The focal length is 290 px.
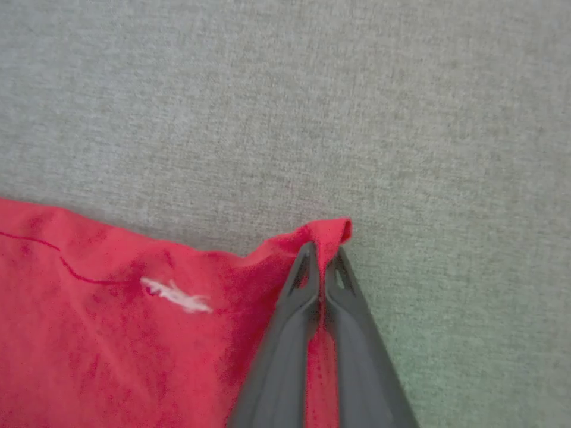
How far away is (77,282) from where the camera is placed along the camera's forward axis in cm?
11.1

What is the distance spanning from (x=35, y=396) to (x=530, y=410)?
0.18 metres

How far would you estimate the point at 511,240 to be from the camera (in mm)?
102

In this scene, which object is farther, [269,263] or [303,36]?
[303,36]

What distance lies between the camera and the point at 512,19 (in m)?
0.12

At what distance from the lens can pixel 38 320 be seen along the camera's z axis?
0.11 metres

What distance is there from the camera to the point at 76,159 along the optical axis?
12.4 centimetres

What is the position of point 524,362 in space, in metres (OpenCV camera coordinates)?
(0.088, 0.055, 0.097)

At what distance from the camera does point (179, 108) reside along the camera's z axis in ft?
0.40

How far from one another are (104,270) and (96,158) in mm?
45

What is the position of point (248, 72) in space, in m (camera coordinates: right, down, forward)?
(-0.015, -0.057, 0.121)

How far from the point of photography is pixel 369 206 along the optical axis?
0.11 meters

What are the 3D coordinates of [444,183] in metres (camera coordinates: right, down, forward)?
(0.061, -0.012, 0.107)

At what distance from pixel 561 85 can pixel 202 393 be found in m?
0.18

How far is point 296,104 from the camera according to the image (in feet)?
0.38

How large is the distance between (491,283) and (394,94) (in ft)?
0.27

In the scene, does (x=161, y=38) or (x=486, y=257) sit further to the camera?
(x=161, y=38)

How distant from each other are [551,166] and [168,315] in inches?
6.14

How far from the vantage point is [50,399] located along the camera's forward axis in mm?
110
